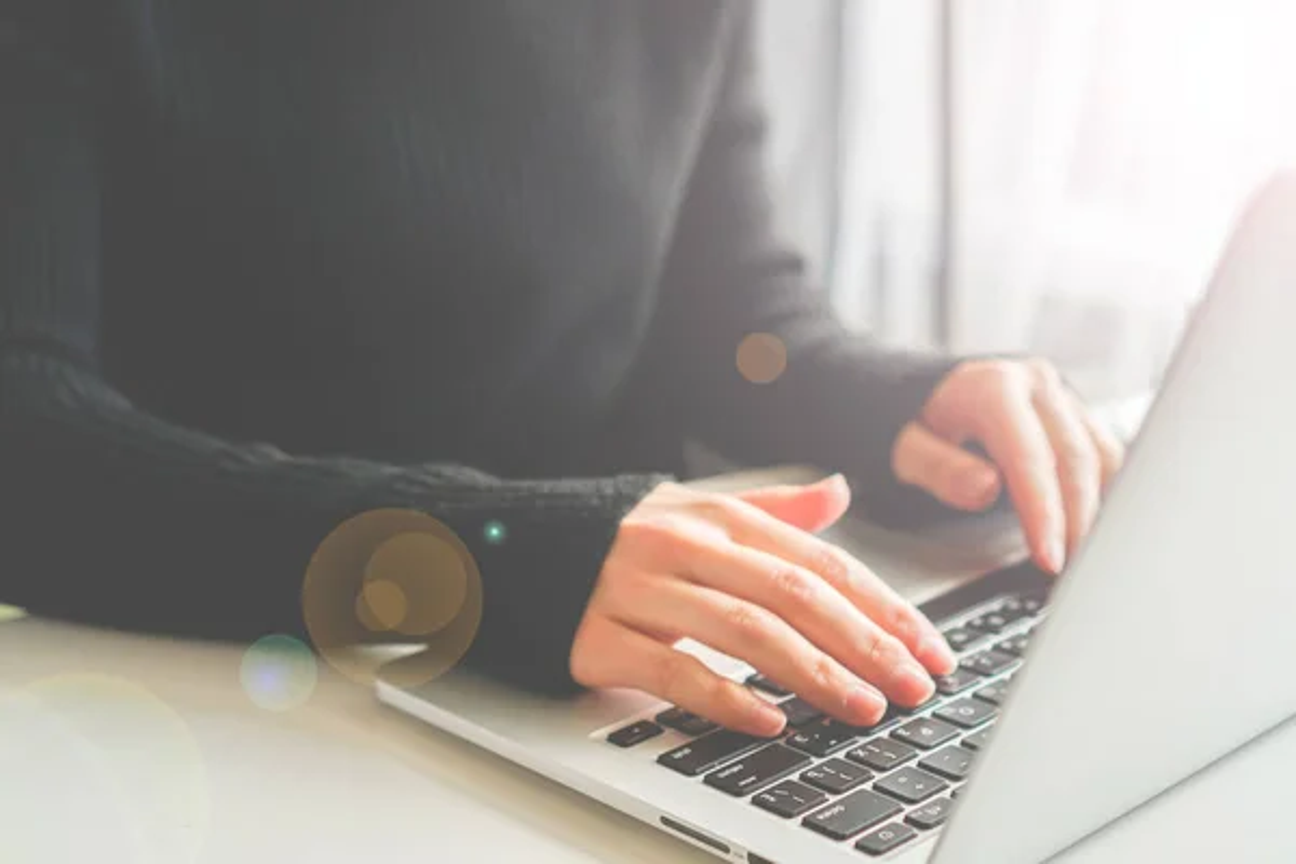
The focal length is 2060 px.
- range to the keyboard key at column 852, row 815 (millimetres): 681
